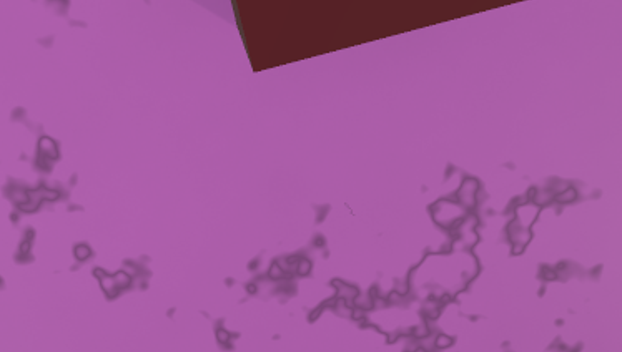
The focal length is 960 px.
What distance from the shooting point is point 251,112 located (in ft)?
0.865

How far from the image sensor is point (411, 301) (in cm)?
29.1

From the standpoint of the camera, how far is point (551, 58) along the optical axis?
27.1 centimetres

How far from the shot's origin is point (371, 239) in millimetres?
282

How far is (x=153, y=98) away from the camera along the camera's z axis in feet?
0.847

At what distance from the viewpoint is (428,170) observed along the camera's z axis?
0.909 ft
